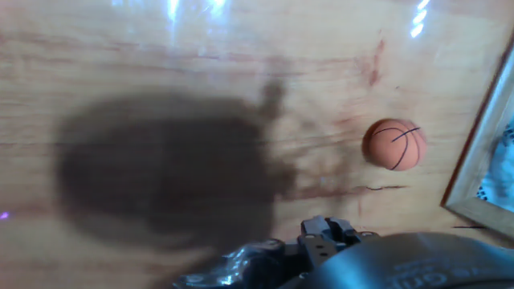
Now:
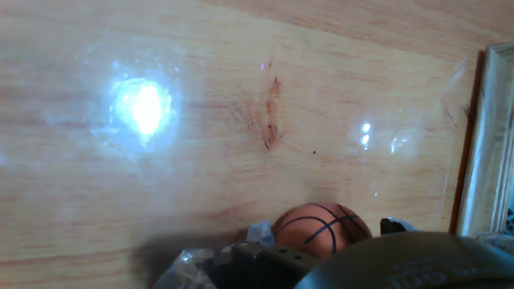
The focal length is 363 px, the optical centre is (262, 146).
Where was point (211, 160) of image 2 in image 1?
[339, 92]
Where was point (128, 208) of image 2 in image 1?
[296, 118]
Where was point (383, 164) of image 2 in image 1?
[438, 93]
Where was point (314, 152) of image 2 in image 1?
[397, 87]
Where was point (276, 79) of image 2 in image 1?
[382, 40]
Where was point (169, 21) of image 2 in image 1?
[324, 8]
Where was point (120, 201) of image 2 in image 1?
[292, 114]
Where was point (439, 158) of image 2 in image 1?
[475, 89]
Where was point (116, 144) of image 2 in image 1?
[292, 83]
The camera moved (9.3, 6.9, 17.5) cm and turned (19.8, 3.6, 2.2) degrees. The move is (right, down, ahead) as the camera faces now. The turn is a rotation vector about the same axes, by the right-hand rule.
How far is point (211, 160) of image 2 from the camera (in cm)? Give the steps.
Same point in image 1: (339, 92)
Lens distortion: small
Without the rotation = (339, 92) rotated by (-19.8, -3.6, -2.2) degrees = (316, 216)
Disparity in x = 316 - 211 = 105 px
Pixels from centre = 316 - 262 = 54 px
Depth = (focal length · move right - pixels from centre · move ahead) / disparity = (363 · 9.3 - 54 · 17.5) / 105 = (3375.9 - 945) / 105 = 2430.9 / 105 = 23.2 cm
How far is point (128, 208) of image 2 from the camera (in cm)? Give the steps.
Same point in image 1: (296, 118)
Lens distortion: small
Without the rotation = (296, 118) rotated by (-19.8, -3.6, -2.2) degrees = (275, 245)
Disparity in x = 275 - 128 = 147 px
Pixels from centre = 275 - 262 = 13 px
Depth = (focal length · move right - pixels from centre · move ahead) / disparity = (363 · 9.3 - 13 · 17.5) / 147 = (3375.9 - 227.5) / 147 = 3148.4 / 147 = 21.4 cm
